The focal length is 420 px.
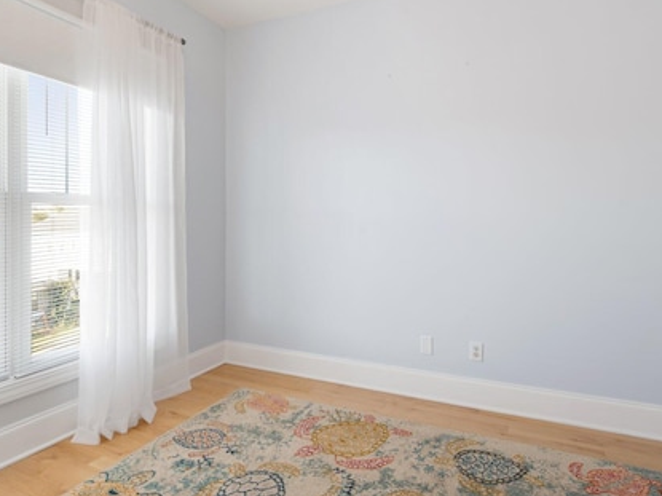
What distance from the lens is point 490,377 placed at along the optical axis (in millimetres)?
2821

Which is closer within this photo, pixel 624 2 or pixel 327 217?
pixel 624 2

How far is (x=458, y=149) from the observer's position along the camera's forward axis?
113 inches

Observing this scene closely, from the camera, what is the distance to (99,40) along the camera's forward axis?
248 centimetres

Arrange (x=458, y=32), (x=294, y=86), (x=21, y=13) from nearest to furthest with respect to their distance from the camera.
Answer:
(x=21, y=13), (x=458, y=32), (x=294, y=86)

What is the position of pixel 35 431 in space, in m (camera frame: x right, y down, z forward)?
(-1.63, 1.02, 2.30)

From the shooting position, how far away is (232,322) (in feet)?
12.3

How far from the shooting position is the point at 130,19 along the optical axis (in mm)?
2651

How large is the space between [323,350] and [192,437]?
4.10 ft

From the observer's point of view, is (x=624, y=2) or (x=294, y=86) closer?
(x=624, y=2)

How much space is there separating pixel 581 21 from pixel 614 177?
98 centimetres

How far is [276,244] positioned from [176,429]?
1.60 meters

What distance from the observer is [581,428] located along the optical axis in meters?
2.54

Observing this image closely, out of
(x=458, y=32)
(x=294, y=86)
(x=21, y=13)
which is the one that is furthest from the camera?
(x=294, y=86)

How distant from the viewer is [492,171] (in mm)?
2787

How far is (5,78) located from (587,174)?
332 centimetres

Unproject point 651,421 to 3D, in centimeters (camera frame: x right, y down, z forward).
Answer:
(190, 103, 241)

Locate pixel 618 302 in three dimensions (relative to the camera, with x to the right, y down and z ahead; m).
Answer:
(1.74, 0.33, 2.49)

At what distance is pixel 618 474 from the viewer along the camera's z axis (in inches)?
80.3

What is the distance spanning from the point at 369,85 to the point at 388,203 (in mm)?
901

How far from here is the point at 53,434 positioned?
2.39 m

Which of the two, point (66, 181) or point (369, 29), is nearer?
point (66, 181)

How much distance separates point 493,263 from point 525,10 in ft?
5.39
